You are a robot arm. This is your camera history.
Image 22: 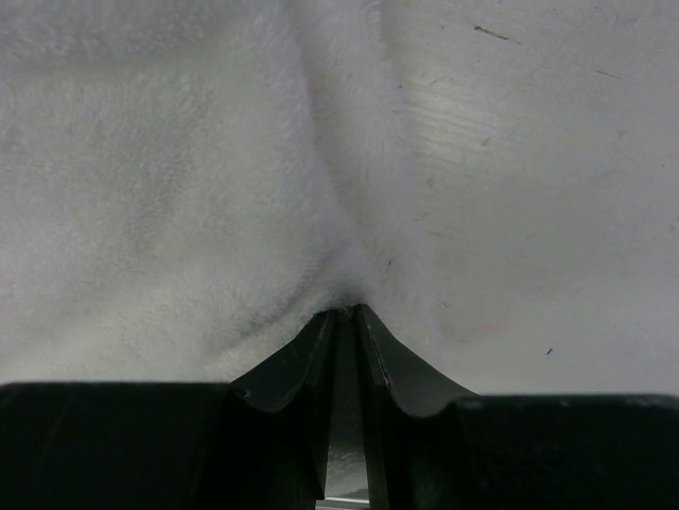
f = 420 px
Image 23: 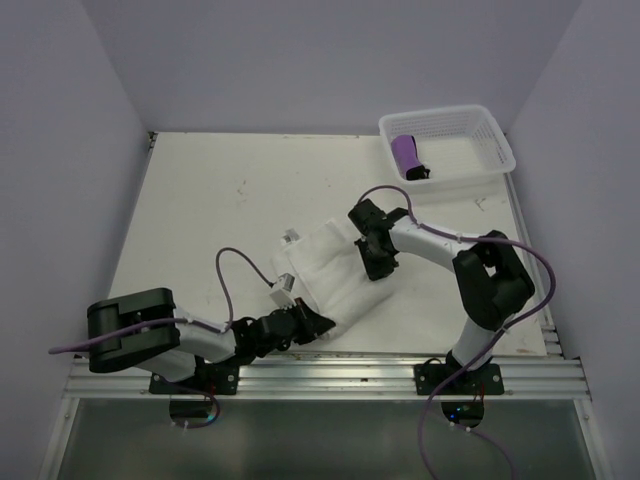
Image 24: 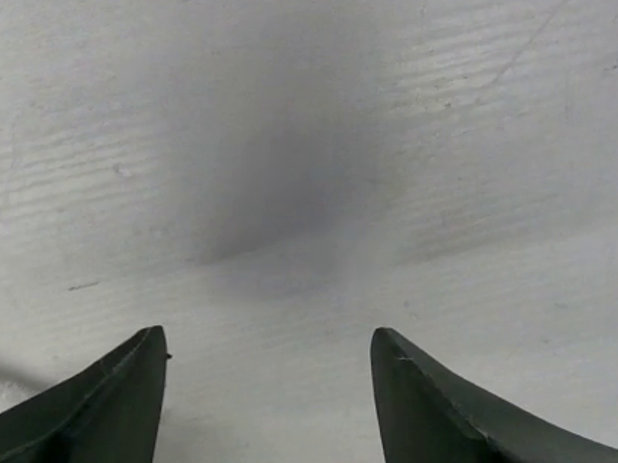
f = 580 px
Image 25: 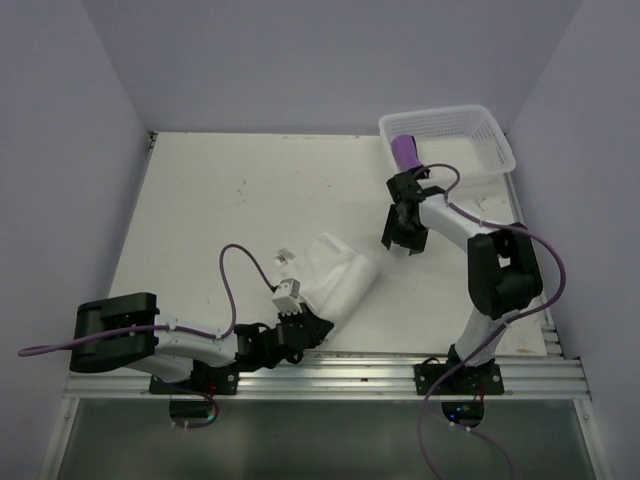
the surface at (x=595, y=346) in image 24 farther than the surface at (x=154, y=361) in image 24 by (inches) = 2.3
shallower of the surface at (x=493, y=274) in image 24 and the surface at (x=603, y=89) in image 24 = surface at (x=603, y=89) in image 24
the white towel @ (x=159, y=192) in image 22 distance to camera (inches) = 4.9
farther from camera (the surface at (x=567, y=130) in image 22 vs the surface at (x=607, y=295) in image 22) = surface at (x=607, y=295) in image 22
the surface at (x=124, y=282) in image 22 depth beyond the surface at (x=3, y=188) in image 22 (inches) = 0.9
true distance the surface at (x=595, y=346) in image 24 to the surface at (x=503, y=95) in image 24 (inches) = 3.7
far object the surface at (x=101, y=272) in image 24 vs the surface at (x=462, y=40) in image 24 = surface at (x=101, y=272) in image 24
